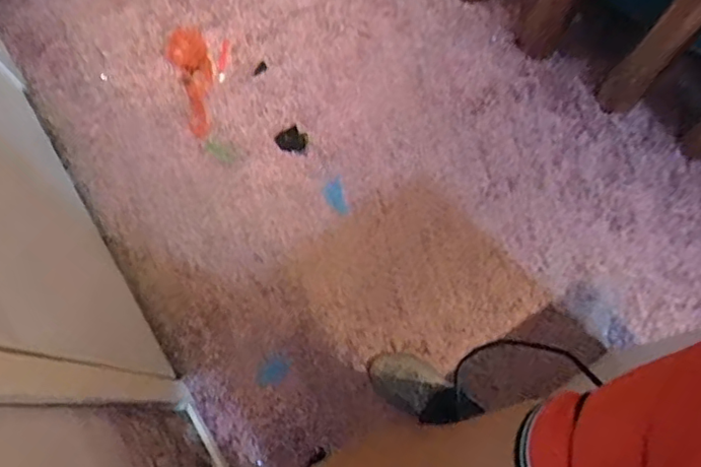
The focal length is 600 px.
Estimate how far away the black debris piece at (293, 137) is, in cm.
154.3
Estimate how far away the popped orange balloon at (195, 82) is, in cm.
162.4
